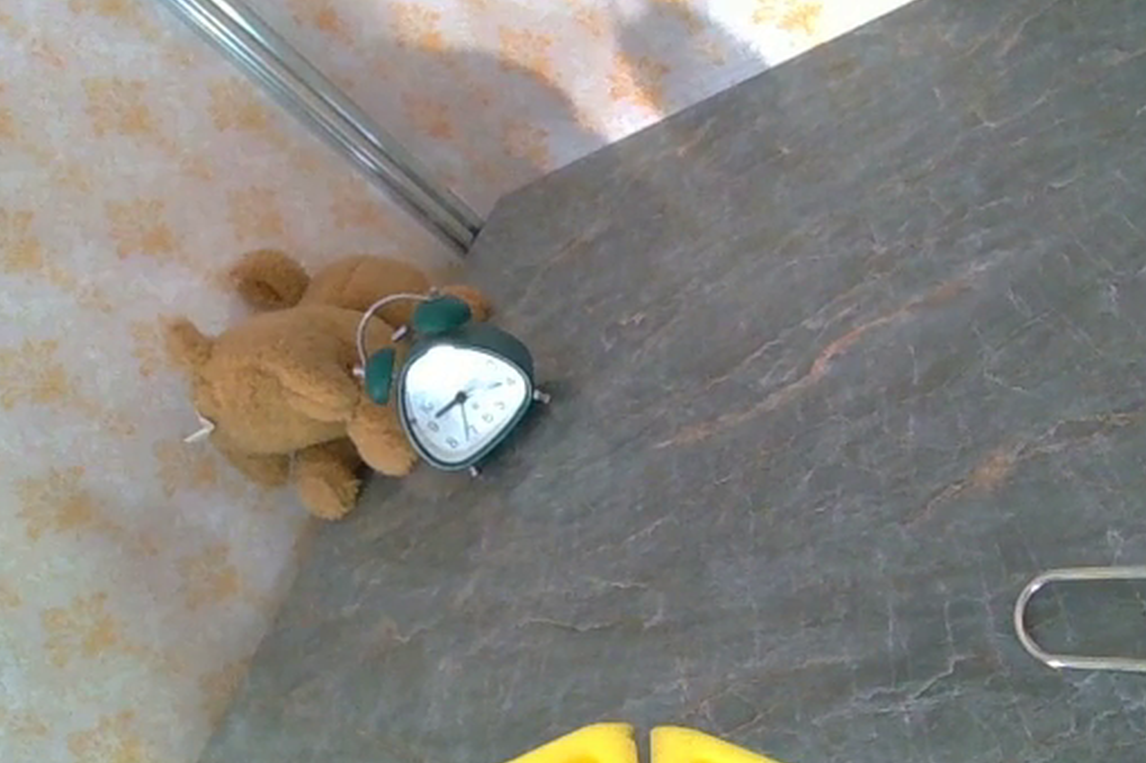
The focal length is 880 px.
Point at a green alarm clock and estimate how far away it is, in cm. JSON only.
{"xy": [467, 390], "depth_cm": 53.8}
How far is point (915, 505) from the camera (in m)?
0.333
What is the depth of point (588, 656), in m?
0.406
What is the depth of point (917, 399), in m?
0.360
